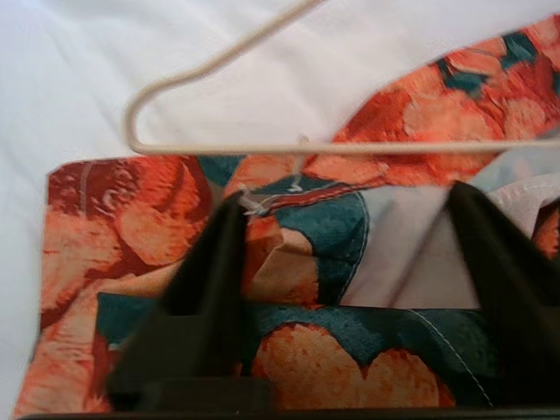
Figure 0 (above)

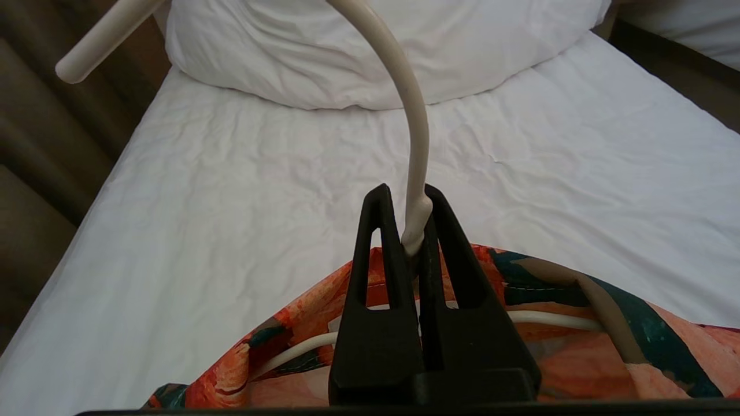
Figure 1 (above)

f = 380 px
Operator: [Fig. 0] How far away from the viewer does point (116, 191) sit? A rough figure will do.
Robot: 14 centimetres
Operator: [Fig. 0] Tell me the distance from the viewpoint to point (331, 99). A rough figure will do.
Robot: 18 centimetres
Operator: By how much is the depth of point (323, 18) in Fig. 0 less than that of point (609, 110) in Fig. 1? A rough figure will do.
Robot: 51 centimetres
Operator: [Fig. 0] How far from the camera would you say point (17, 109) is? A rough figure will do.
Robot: 18 centimetres
